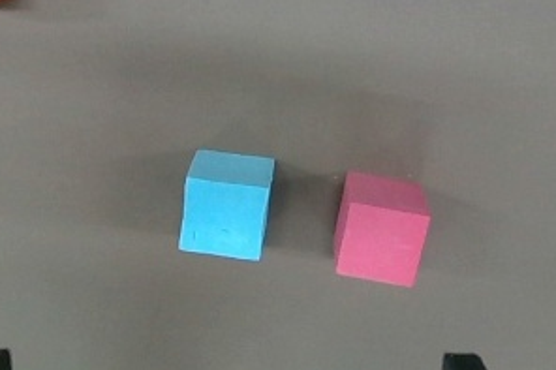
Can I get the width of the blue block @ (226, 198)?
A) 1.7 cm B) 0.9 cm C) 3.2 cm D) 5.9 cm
D
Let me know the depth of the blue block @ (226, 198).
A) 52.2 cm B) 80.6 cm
A
